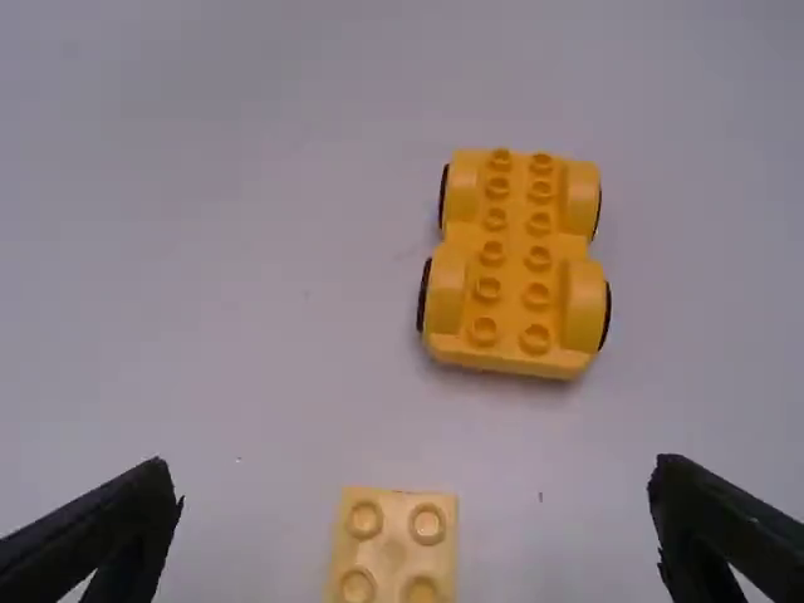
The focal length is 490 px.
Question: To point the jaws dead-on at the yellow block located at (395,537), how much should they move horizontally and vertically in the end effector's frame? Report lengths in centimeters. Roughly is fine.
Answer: 1 centimetre to the left / 4 centimetres down

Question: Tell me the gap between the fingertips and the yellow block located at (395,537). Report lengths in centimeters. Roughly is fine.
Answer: 4 centimetres

